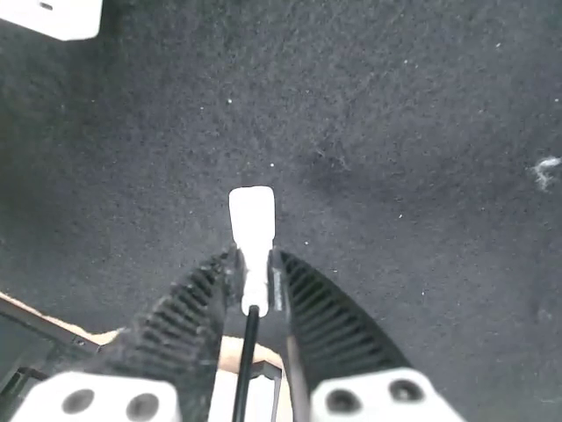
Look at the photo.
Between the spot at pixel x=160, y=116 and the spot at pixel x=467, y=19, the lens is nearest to the spot at pixel x=467, y=19.
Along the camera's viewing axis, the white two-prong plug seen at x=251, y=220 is 131 millimeters out.
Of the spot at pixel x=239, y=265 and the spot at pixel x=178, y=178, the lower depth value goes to the spot at pixel x=239, y=265.
